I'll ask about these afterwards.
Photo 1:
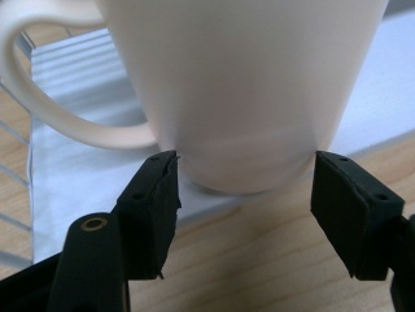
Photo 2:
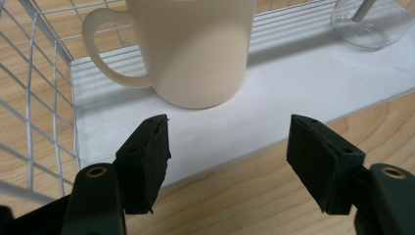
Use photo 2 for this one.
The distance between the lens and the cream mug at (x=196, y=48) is 13 cm.
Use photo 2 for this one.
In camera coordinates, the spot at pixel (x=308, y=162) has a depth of 8 cm.
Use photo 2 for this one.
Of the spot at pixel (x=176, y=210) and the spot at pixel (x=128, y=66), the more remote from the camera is the spot at pixel (x=128, y=66).
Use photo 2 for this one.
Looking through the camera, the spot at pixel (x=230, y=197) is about 16 cm away.
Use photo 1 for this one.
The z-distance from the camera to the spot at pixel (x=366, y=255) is 7 cm.
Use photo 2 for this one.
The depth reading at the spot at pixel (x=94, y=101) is 18 cm.
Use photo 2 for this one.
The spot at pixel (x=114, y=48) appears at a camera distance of 24 cm.
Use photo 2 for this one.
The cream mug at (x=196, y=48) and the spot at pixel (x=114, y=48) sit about 15 cm from each other.
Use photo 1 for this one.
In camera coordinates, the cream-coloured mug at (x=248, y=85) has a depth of 8 cm.
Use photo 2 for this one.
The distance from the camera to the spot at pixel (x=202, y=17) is 11 cm.
